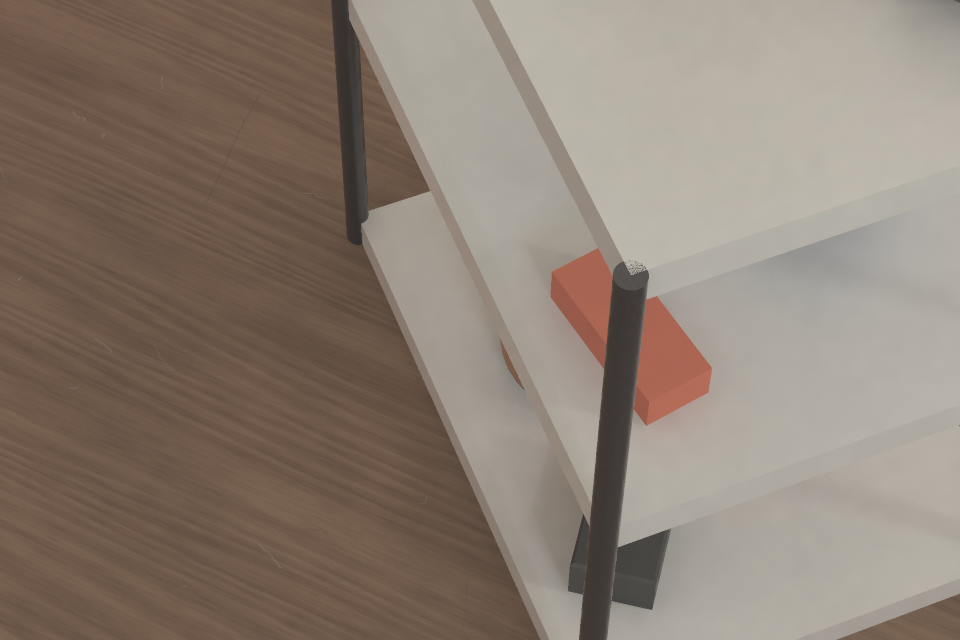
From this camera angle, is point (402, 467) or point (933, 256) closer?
point (933, 256)

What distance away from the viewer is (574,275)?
80.5 cm

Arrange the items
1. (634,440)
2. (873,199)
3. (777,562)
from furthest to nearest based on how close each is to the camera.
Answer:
1. (777,562)
2. (634,440)
3. (873,199)

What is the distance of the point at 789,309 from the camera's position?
0.82 m

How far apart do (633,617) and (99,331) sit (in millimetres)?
243

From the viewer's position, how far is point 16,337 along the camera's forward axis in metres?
0.99

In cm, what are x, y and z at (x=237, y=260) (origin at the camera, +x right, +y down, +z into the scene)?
(-9.7, -2.4, 101.4)

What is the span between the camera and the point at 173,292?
100.5 cm

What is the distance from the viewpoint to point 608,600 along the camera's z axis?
0.81 meters

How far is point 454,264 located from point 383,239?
3.0 cm

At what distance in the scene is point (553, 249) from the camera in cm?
82.8

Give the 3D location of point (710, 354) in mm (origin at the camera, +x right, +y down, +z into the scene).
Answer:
(73, 11, 807)

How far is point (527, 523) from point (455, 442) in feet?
0.16

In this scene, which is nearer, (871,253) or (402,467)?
(871,253)

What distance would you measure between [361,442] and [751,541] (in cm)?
15.4

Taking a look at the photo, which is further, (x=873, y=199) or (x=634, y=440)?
(x=634, y=440)

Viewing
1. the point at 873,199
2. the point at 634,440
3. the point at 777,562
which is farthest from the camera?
the point at 777,562

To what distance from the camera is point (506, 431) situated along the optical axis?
956 millimetres

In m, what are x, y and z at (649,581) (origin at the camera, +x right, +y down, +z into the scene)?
(0.060, 0.093, 0.898)

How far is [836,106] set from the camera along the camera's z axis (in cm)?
68.2

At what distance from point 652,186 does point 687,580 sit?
0.29 m

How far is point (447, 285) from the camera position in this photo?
3.250ft

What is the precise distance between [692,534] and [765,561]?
28mm
